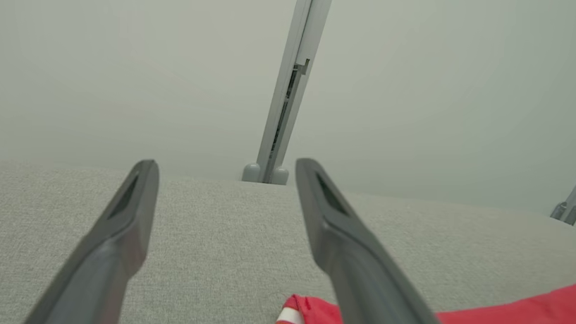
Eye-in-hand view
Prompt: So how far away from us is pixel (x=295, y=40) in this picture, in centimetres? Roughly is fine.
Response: 73 cm

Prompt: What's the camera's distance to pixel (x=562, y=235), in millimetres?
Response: 626 mm

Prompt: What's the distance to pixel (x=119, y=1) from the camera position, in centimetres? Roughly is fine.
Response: 60 cm

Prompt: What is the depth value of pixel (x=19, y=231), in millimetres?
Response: 277 mm

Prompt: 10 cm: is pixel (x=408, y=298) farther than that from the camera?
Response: no

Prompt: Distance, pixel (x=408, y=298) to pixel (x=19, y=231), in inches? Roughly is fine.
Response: 13 in

